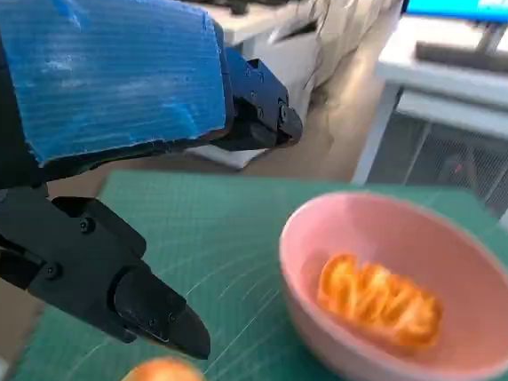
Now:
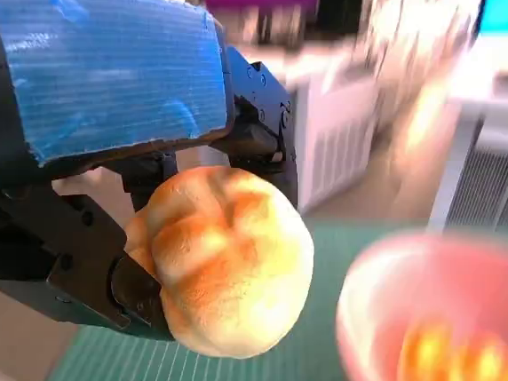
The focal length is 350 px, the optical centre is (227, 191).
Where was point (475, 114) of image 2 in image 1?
[399, 79]
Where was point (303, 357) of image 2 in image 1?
[253, 282]
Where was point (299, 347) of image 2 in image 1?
[250, 275]
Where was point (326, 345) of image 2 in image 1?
[270, 273]
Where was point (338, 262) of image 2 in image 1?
[280, 209]
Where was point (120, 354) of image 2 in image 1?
hidden
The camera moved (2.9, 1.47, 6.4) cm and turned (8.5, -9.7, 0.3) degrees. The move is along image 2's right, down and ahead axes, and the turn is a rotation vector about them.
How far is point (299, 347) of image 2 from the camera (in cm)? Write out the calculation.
In image 1: (250, 275)
Lens distortion: small
Without the rotation = (250, 275) rotated by (-8.5, 9.7, -0.3) degrees = (314, 335)
Shift in x = 314 - 299 = 15 px
Pixels from centre = 314 - 227 = 87 px
Depth = (focal length * move right - pixels from centre * move ahead) / shift = (350 * 2.9 - 87 * 6.4) / 15 = (1015 - 556.8) / 15 = 458.2 / 15 = 30.5 cm
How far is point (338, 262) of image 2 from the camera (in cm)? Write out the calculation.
In image 1: (280, 209)
Lens distortion: small
Without the rotation = (280, 209) rotated by (-8.5, 9.7, -0.3) degrees = (345, 263)
Shift in x = 345 - 338 = 7 px, too small to triangulate
Estimated depth: about 42.2 cm
